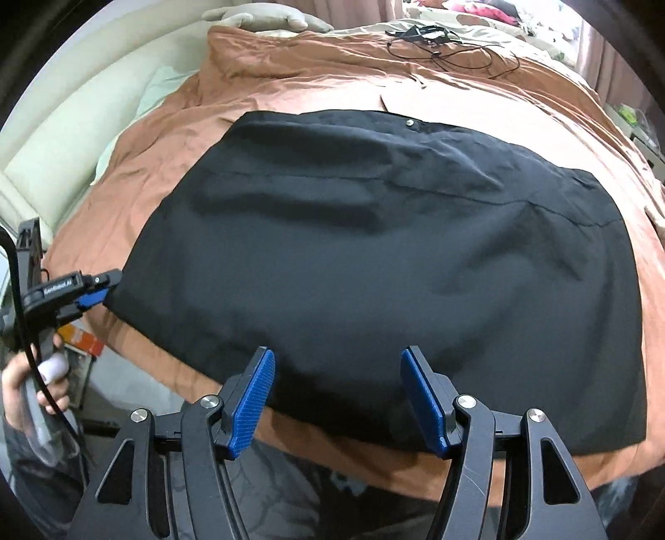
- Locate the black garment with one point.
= (374, 249)
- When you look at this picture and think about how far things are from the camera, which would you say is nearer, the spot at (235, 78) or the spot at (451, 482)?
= spot at (451, 482)
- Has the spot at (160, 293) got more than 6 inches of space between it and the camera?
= yes
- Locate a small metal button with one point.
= (410, 121)
